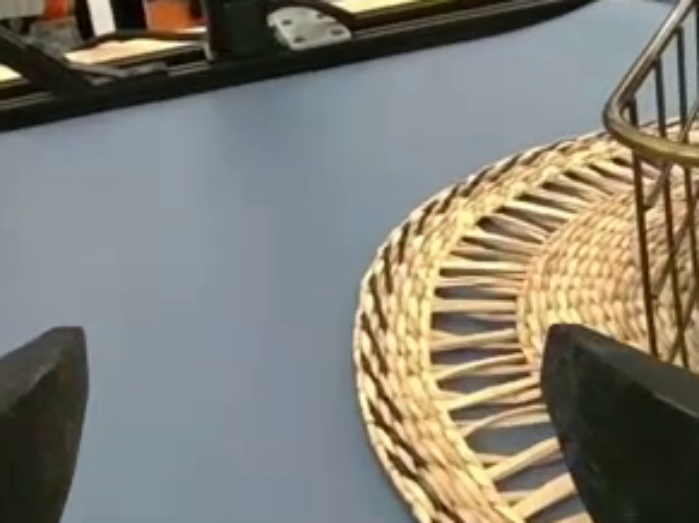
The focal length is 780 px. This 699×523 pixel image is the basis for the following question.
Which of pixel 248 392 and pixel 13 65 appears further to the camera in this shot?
pixel 13 65

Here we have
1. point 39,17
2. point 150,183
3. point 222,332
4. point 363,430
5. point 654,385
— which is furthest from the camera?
point 39,17

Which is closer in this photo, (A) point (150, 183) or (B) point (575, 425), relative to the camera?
(B) point (575, 425)

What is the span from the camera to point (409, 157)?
45.9 cm

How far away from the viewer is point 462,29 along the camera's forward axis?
23.98 inches

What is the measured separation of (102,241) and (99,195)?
5.6 centimetres

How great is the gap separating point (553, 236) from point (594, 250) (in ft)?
0.063

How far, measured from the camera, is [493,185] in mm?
412

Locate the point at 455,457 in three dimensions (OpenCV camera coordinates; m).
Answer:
(0.034, 0.064, 0.267)

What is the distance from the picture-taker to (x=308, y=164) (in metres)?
0.463

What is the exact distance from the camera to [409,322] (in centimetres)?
32.7

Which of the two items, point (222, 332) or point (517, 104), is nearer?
point (222, 332)

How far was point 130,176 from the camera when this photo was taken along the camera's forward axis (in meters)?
0.472

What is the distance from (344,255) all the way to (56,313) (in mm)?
140

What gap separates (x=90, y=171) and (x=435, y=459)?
1.029 ft

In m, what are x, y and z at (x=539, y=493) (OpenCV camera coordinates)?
(0.057, 0.071, 0.255)

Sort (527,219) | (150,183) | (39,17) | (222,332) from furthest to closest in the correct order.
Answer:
(39,17) → (150,183) → (527,219) → (222,332)

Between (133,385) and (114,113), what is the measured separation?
1.008ft

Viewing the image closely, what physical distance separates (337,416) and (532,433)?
6.7cm

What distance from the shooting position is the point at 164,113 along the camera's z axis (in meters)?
0.550

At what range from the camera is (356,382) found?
305 millimetres

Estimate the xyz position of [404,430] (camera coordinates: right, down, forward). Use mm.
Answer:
(18, 58, 278)

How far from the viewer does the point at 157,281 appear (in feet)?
1.228
